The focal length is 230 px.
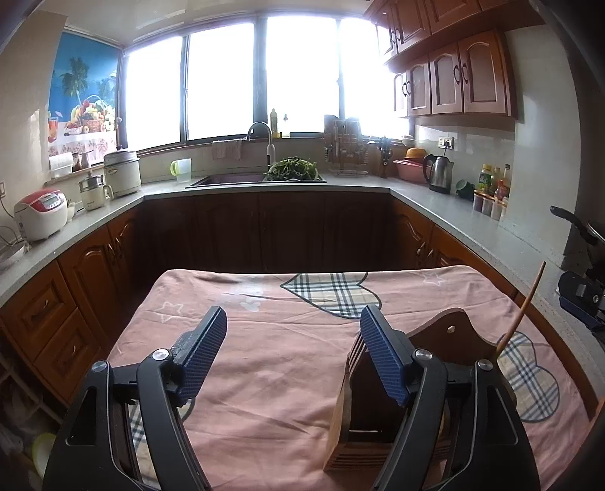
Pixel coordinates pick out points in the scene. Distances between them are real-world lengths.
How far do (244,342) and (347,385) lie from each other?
0.762 feet

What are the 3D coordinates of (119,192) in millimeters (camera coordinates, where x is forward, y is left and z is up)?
(1161, 1093, 355)

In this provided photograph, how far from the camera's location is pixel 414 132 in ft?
5.483

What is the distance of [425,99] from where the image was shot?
1.034 m

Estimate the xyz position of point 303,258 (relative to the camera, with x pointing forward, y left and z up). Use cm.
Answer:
(137.3, -7.2, -6.5)

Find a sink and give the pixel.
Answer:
[231, 179]

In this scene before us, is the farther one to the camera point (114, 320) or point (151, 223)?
point (151, 223)

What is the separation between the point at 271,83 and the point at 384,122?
998 mm

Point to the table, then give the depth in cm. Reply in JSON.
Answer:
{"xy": [265, 302], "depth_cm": 42.3}

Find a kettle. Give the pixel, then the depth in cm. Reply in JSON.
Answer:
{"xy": [439, 174], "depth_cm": 115.7}

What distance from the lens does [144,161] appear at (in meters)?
1.627

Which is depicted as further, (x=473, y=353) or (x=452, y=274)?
(x=452, y=274)

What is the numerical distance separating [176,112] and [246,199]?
1.270m

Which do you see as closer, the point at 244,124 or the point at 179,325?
the point at 179,325

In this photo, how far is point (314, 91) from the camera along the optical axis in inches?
62.96

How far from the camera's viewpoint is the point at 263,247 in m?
1.338

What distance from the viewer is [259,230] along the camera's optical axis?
1.291 meters

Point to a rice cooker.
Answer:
(42, 215)

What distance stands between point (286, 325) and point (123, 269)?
1086 mm

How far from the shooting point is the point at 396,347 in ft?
0.262

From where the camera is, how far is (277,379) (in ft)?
0.899
